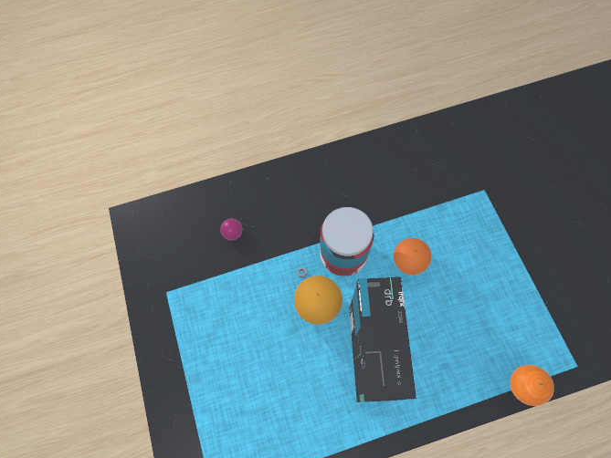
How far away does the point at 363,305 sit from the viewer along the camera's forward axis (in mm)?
586

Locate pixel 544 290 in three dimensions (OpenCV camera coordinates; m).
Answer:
(0.417, 0.108, 0.787)

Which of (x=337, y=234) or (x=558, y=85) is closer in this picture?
(x=337, y=234)

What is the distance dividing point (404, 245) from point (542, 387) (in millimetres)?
297

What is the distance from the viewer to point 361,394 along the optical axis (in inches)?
25.28

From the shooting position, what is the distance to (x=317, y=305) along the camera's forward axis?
713mm

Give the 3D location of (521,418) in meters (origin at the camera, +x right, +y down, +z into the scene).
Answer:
(0.647, 0.569, 1.342)

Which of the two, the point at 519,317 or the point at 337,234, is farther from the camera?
the point at 519,317

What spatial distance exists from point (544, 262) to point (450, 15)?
1.49 metres

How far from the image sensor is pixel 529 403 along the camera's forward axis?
68.5 cm

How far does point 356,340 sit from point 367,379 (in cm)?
11.9

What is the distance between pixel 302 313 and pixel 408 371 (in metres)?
0.22

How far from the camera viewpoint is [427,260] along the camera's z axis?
2.492ft

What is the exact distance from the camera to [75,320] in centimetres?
149.1

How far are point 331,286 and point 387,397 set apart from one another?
0.23m

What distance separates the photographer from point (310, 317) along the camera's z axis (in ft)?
2.37

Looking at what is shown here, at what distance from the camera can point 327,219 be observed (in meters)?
0.71

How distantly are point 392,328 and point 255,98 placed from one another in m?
1.42

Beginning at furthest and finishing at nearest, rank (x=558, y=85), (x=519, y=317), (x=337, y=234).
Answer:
1. (x=558, y=85)
2. (x=519, y=317)
3. (x=337, y=234)

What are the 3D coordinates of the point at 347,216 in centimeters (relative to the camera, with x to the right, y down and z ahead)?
(6.6, -1.9, 71.4)

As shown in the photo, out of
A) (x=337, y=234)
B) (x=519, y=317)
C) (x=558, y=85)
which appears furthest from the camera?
(x=558, y=85)

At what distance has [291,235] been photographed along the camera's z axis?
83.9 centimetres

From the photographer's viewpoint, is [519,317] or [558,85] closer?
[519,317]
